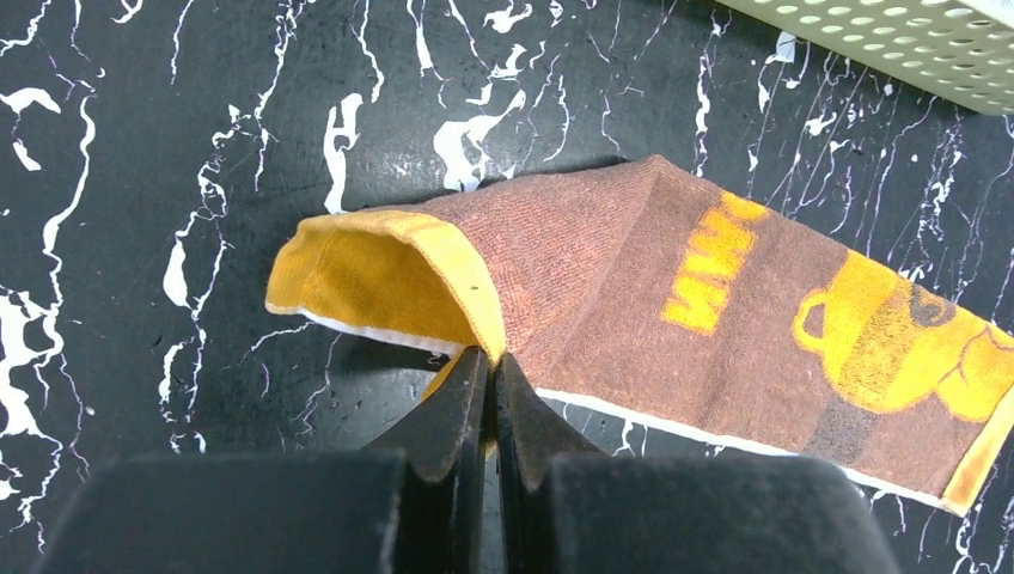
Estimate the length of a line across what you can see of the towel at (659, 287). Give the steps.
Physical size: about 13.0 cm
Endpoints: (623, 415), (691, 176)
Size in the image = sqrt((691 - 623)^2 + (415 - 176)^2) = 248 px
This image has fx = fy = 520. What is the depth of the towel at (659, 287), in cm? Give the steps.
Distance = focal length * physical size / size in the image = 520 * 13.0 / 248 = 27.3 cm
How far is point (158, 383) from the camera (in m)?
0.216
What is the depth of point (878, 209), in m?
0.315
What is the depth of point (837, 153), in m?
0.297
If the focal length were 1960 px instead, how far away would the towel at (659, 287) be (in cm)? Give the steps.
Distance = focal length * physical size / size in the image = 1960 * 13.0 / 248 = 102.7 cm
